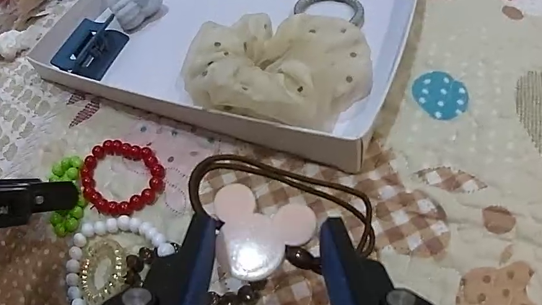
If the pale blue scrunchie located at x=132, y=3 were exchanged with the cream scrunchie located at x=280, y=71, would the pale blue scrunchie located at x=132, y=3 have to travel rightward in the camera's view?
Yes
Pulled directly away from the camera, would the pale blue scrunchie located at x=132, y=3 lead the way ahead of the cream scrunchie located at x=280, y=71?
Yes
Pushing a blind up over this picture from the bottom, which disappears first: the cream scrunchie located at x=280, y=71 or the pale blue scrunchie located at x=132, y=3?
The cream scrunchie
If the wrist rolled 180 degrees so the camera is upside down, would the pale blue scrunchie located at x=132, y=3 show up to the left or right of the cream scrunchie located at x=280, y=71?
Right
